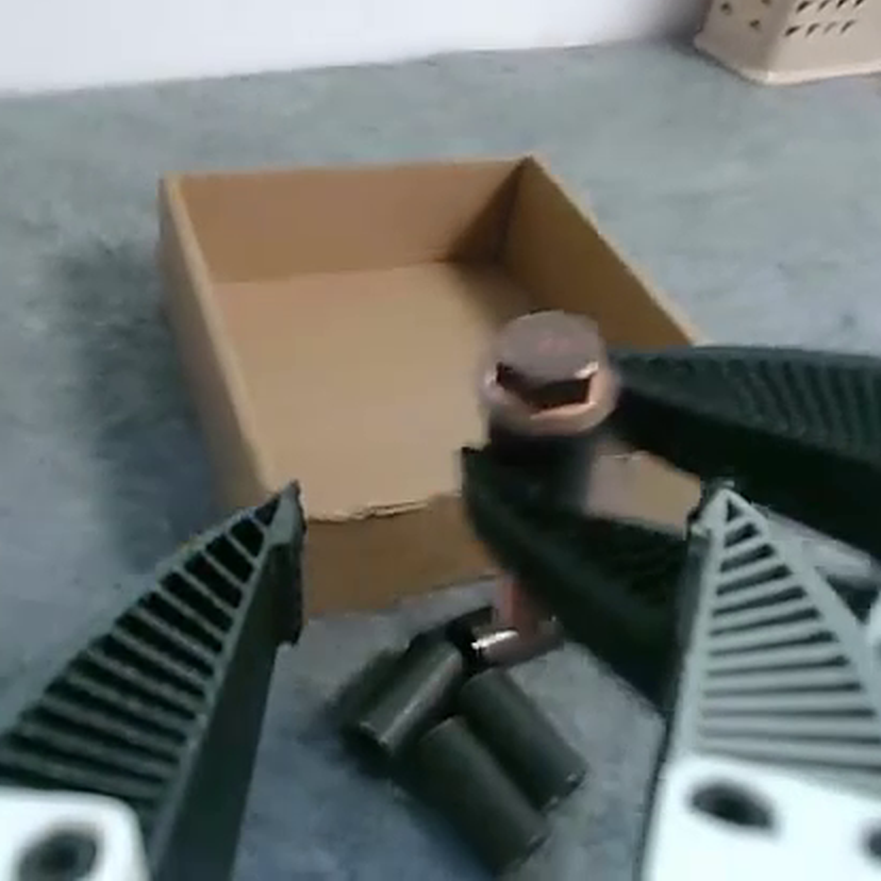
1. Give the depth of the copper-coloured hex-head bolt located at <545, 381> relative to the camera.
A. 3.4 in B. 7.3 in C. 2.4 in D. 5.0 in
D. 5.0 in
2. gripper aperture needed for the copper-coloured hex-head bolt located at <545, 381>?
0.7 in.
